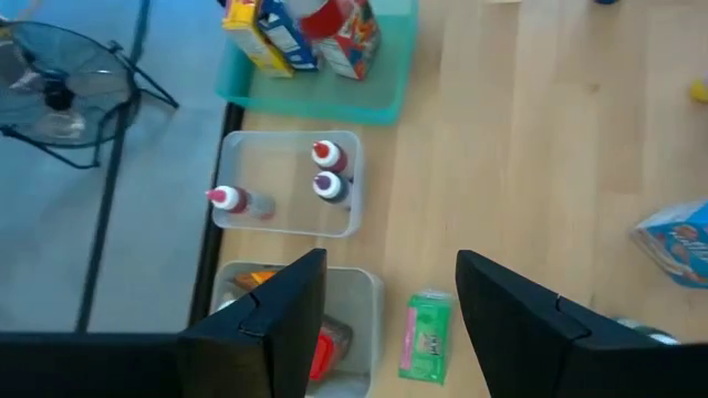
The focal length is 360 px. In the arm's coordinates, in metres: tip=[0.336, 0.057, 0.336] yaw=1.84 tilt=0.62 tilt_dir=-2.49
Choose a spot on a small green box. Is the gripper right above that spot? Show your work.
Small green box: at (425, 335)
Spot straight below the gripper: (439, 277)
Offset right in the picture ≈ -0.008 m
Offset up in the picture ≈ -0.051 m
Picture right, in the arm's axes = (cos(yaw), sin(yaw)) = (cos(1.84), sin(1.84)) = (-0.266, 0.964)
Picture up, in the arm's axes = (-sin(yaw), cos(yaw)) = (-0.964, -0.266)
Move = offset right · picture right + offset up · picture up = -0.008 · (-0.266, 0.964) + (-0.051) · (-0.964, -0.266) = (0.051, 0.006) m
Goal = tip + move = (0.336, 0.057) + (0.051, 0.006) = (0.387, 0.063) m
Length of the move = √(0.051² + 0.006²) = 0.051 m
Lined up (within 0.02 m)? 0.051 ≥ 0.02, so no
